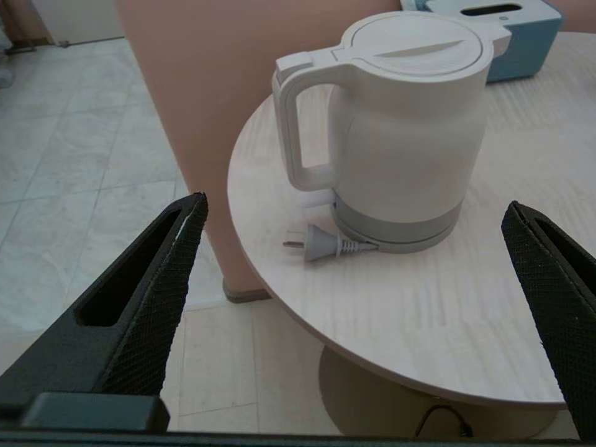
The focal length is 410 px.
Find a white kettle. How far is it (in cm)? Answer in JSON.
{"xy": [407, 66], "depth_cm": 29.5}
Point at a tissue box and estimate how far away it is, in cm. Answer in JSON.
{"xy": [531, 19], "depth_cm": 54.6}
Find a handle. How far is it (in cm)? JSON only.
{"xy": [305, 69], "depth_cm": 29.7}
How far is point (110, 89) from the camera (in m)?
2.133
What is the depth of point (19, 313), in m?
1.306
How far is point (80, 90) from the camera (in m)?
2.127
